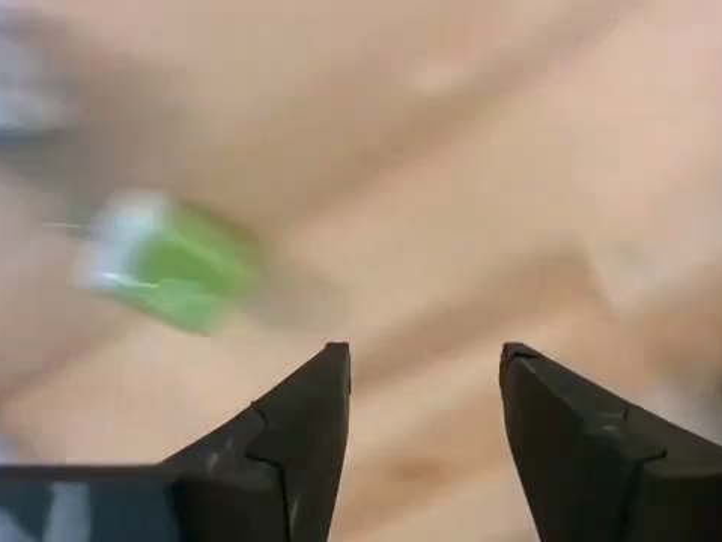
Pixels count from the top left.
1. Checking: how far is the point at (337, 356) from my camera right now? Tell me briefly.
9.7 centimetres from the camera.
2. Checking: how far is the point at (573, 205) from my camera right now? Tell me briefly.
15.9 centimetres from the camera.
3. Checking: how far is the point at (585, 95) from my camera right now? Tell me briefly.
14.4 centimetres from the camera.
4. Checking: how far is the point at (53, 122) from my camera right now? Tell me briefly.
14.2 centimetres from the camera.
5. Checking: how far is the point at (500, 208) from my camera right now? Tell me briefly.
15.8 centimetres from the camera.
6. Checking: how far is the point at (423, 82) from my camera right now? Tell me briefly.
14.0 centimetres from the camera.
7. Where along the depth axis is the point at (603, 60), counting from the camera? Tell me briefly.
Roughly 14.0 centimetres from the viewpoint.
